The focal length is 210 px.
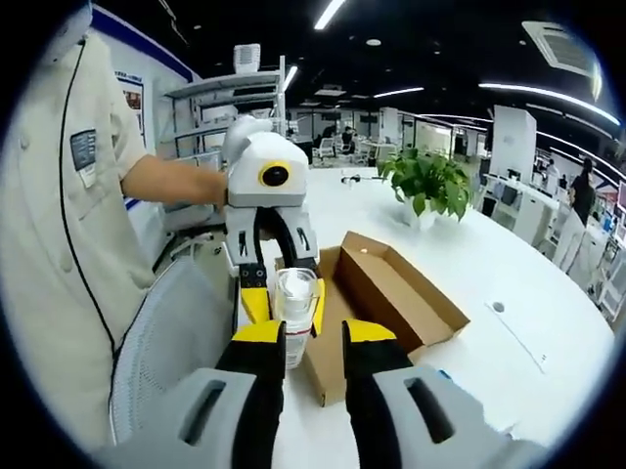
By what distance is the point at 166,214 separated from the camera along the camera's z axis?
1745mm

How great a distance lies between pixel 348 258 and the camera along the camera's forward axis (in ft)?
1.40

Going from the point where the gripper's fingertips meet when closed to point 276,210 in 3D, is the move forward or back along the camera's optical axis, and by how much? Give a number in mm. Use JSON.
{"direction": "forward", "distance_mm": 75}

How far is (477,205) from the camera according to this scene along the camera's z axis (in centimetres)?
277.2

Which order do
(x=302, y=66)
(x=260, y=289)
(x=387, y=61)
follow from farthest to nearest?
(x=302, y=66) > (x=387, y=61) > (x=260, y=289)

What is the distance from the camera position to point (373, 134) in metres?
6.19

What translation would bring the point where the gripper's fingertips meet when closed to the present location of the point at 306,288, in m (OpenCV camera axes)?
(-0.016, -0.018, 0.001)

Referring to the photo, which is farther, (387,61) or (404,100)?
(404,100)

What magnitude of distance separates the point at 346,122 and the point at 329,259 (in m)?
6.82

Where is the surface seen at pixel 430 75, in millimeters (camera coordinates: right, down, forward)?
(2477, -3299, 2896)

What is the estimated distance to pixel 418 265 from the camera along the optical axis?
52.2 centimetres

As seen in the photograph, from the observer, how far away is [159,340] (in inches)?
7.88

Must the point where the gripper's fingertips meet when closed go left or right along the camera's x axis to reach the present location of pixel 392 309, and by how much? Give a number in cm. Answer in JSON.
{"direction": "right", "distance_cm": 11.5}

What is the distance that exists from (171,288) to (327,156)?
5.71 m

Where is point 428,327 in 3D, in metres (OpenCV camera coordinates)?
(0.192, 0.162, 0.278)

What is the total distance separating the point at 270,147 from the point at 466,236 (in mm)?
802

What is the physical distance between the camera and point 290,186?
18.3 centimetres

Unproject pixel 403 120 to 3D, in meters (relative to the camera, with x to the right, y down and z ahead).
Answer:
(2.892, -3.575, 5.532)

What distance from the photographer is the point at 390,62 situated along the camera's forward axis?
2.74 meters

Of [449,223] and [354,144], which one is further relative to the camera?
[354,144]

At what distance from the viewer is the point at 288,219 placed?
202mm

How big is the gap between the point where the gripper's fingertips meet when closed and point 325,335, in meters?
0.26

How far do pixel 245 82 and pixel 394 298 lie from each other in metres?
2.60

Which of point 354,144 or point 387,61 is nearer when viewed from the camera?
point 387,61

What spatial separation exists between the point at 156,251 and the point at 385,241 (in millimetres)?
2173

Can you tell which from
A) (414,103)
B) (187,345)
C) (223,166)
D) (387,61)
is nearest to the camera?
(187,345)

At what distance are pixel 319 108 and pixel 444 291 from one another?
272.30 inches
